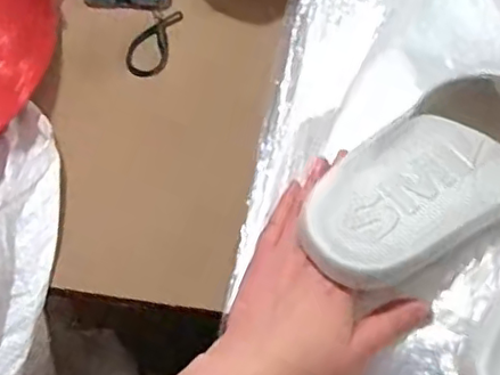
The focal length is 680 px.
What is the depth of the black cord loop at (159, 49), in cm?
57.4
